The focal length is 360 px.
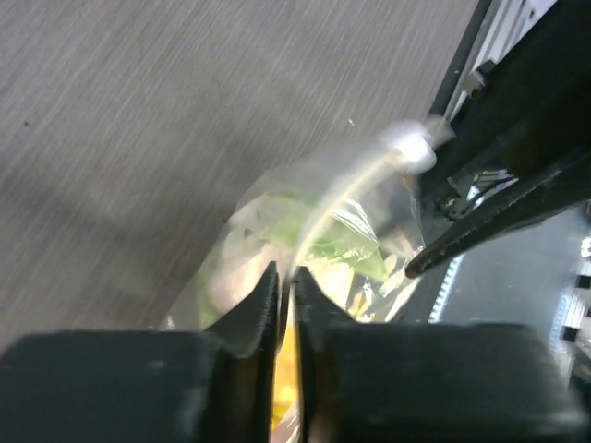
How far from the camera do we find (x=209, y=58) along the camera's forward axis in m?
0.309

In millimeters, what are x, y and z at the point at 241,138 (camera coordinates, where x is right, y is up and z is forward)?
(-50, 77, 329)

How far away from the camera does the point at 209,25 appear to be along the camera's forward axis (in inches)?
12.13

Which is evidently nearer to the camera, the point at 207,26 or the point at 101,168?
the point at 101,168

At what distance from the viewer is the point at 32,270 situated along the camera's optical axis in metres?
0.248

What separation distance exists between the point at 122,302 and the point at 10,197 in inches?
4.11

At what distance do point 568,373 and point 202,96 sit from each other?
868 mm

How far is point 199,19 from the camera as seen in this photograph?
30.3cm

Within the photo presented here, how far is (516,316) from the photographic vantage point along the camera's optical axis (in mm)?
612

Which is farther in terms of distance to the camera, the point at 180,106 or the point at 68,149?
the point at 180,106

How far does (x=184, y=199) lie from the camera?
11.93 inches

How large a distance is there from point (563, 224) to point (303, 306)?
0.791 metres

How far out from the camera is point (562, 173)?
12.4 cm

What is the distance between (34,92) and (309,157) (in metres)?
0.230

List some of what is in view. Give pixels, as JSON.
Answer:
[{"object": "zip-top bag", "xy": [351, 189]}]

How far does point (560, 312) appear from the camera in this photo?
70.5cm

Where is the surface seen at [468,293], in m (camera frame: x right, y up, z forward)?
(0.254, -0.104, 0.531)

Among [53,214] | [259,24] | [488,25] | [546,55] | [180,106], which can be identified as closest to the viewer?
[546,55]
